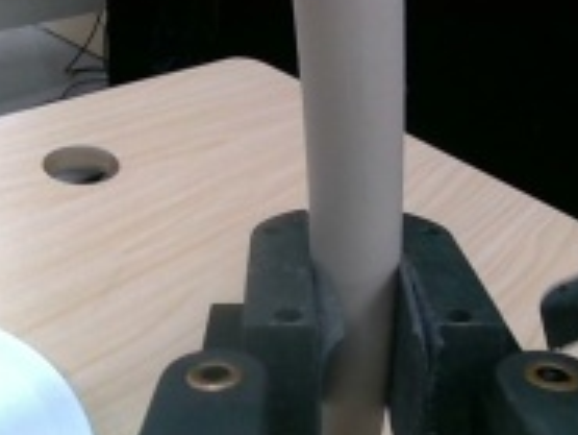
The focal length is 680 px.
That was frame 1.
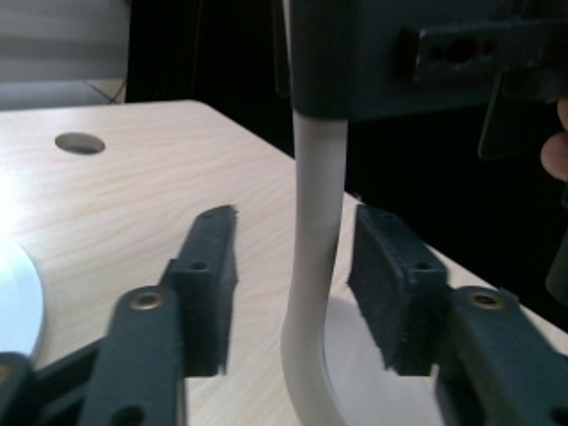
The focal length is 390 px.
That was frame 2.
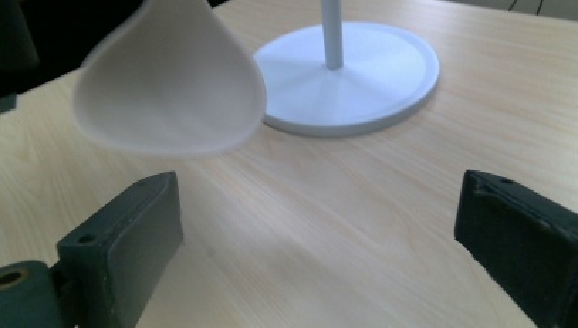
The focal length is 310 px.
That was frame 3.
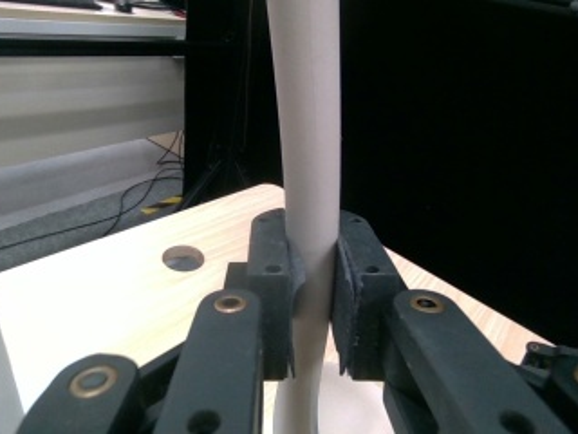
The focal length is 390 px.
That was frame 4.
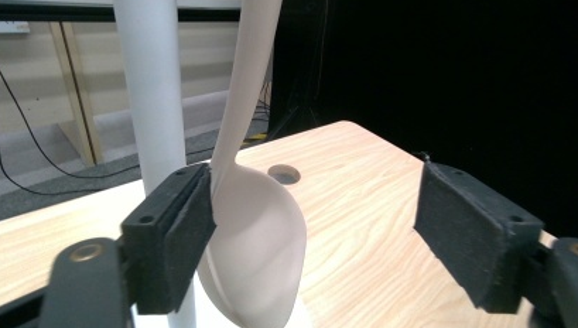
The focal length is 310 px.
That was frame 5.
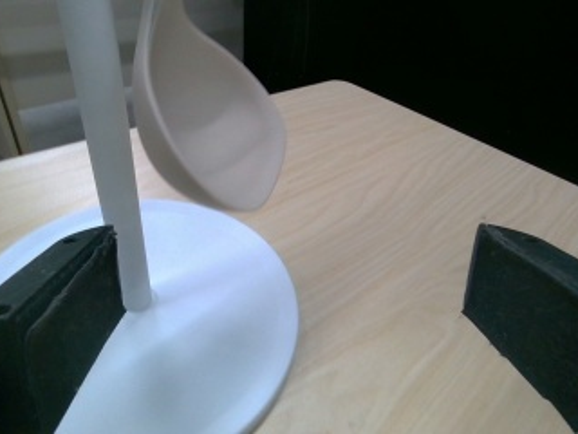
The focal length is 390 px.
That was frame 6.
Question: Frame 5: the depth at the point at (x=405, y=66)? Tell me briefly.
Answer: It's 45.8 inches away.

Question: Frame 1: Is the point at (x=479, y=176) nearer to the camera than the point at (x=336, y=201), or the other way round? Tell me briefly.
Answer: Closer: the point at (x=336, y=201)

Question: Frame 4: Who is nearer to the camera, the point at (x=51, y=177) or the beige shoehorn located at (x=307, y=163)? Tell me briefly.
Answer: The beige shoehorn located at (x=307, y=163) is the nearer one.

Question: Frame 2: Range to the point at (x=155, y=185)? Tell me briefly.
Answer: That's 15.0 inches.

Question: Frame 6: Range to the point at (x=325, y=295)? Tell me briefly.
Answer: Estimated at 11.4 inches.

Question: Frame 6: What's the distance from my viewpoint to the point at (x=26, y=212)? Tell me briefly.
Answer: Roughly 11.9 inches from the viewpoint.

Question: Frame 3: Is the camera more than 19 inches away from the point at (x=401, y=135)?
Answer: No.

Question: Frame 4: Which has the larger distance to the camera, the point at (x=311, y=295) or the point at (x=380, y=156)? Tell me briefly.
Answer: The point at (x=380, y=156) is farther.

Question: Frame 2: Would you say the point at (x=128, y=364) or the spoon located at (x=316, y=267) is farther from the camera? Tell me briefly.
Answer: The farther one is the spoon located at (x=316, y=267).

